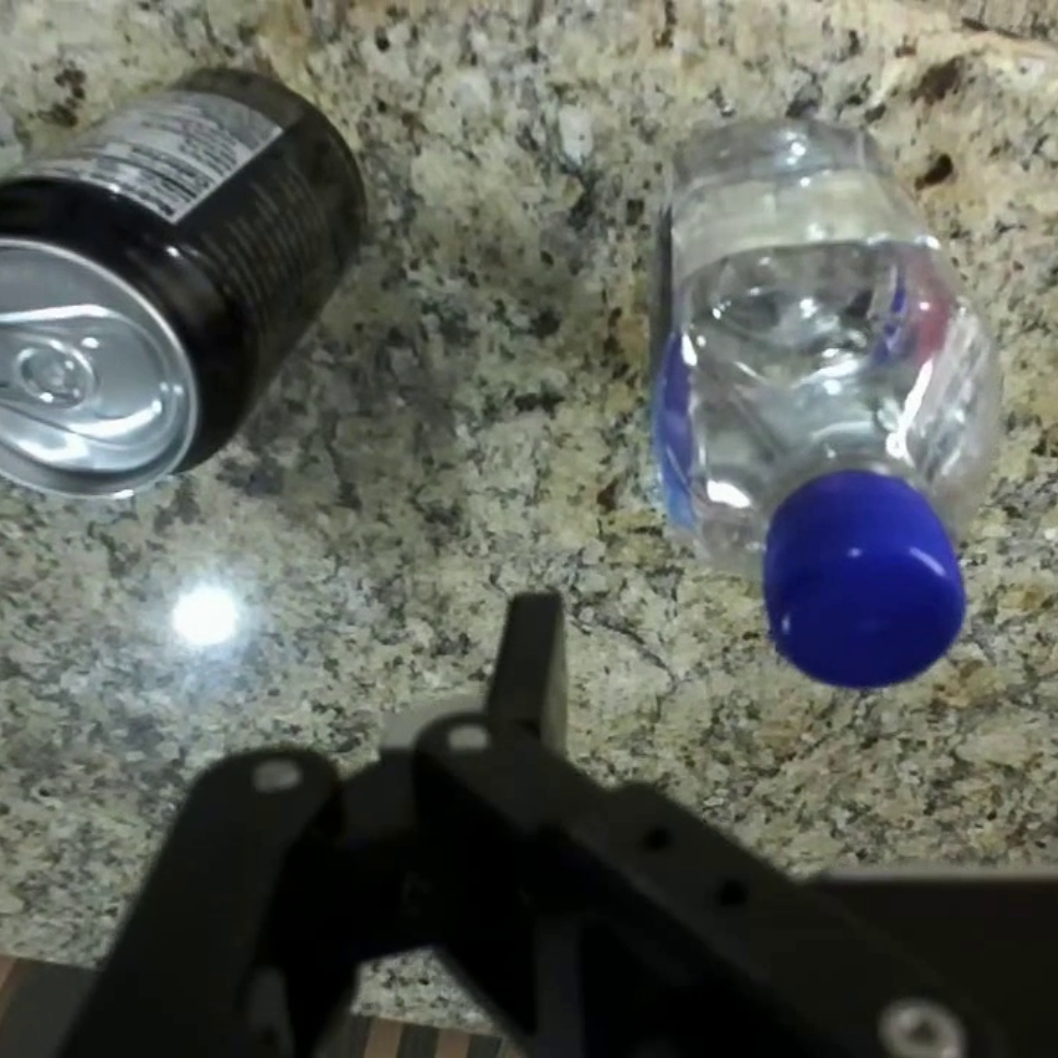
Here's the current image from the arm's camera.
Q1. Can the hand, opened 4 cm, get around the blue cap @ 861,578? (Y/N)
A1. Y

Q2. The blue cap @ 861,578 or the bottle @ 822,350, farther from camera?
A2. The bottle

